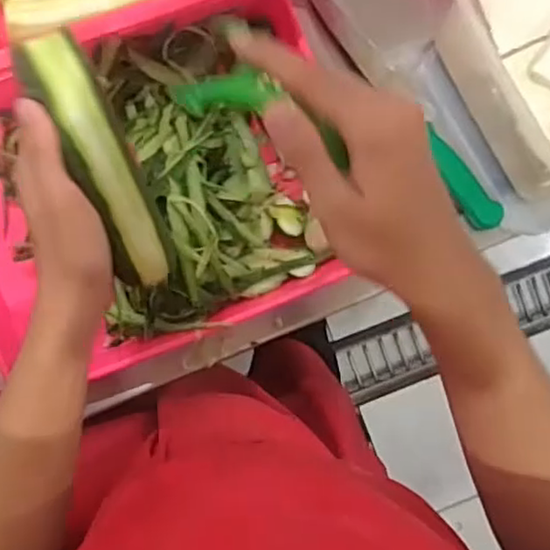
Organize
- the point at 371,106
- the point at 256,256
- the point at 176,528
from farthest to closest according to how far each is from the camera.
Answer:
the point at 256,256, the point at 176,528, the point at 371,106

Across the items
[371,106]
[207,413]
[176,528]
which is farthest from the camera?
[207,413]

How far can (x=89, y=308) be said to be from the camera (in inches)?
15.60

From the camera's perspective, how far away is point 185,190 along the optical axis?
561 millimetres

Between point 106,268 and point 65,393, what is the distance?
0.082 m

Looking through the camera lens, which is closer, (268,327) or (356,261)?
(356,261)

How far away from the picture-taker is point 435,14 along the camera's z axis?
2.235 feet

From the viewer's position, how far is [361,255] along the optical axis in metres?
0.351

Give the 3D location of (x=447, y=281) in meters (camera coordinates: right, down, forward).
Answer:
(0.088, 0.004, 0.350)

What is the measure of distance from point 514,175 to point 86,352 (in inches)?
17.93

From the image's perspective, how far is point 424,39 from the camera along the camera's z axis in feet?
2.216

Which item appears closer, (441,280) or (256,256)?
(441,280)

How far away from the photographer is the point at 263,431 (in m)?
0.510

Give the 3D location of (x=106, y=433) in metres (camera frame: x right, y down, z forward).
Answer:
(-0.143, 0.134, 0.535)

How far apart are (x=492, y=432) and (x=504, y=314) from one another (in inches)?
2.89

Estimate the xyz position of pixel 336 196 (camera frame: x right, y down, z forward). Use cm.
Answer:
(3.0, -3.9, 34.1)

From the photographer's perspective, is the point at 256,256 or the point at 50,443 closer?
the point at 50,443

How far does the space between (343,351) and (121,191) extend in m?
1.176

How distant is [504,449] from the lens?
0.385 m

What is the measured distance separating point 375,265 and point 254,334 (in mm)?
292

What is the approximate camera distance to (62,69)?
0.359 m

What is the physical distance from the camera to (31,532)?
15.05 inches

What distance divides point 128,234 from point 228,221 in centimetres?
19.5
